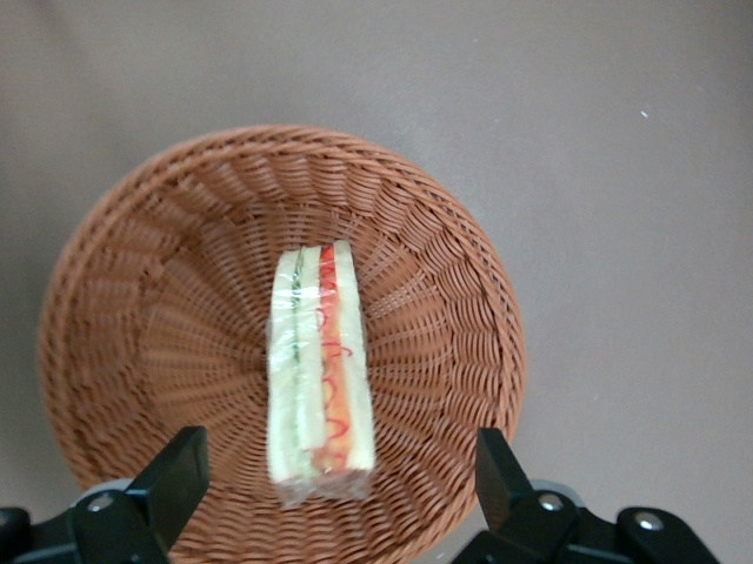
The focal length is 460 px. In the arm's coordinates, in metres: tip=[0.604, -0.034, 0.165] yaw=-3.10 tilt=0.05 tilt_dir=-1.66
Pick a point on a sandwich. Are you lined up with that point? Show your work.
Sandwich: pixel (318, 369)
Spot straight below the gripper: (354, 375)
Error right in the image ≈ -0.019 m
Error up in the image ≈ 0.004 m
Image right, in the arm's axes = (cos(yaw), sin(yaw)) = (cos(-3.10), sin(-3.10)) = (-0.999, -0.042)
Image up, in the arm's axes = (-sin(yaw), cos(yaw)) = (0.042, -0.999)
Move = error right × image right + error up × image up = -0.019 × (-0.999, -0.042) + 0.004 × (0.042, -0.999) = (0.019, -0.003) m
Goal = tip + move = (0.604, -0.034) + (0.019, -0.003) = (0.623, -0.037) m
Length of the move = √(0.019² + (-0.003)²) = 0.019 m
Lined up (within 0.02 m)? 0.019 < 0.02, so yes
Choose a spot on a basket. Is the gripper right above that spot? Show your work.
Basket: pixel (152, 236)
Spot straight below the gripper: (354, 375)
Error right in the image ≈ -0.129 m
Error up in the image ≈ 0.072 m
Image right, in the arm's axes = (cos(yaw), sin(yaw)) = (cos(-3.10), sin(-3.10)) = (-0.999, -0.042)
Image up, in the arm's axes = (-sin(yaw), cos(yaw)) = (0.042, -0.999)
Move = error right × image right + error up × image up = -0.129 × (-0.999, -0.042) + 0.072 × (0.042, -0.999) = (0.132, -0.067) m
Goal = tip + move = (0.604, -0.034) + (0.132, -0.067) = (0.736, -0.101) m
Length of the move = √(0.132² + (-0.067)²) = 0.148 m
Lined up (within 0.02 m)? 0.148 ≥ 0.02, so no
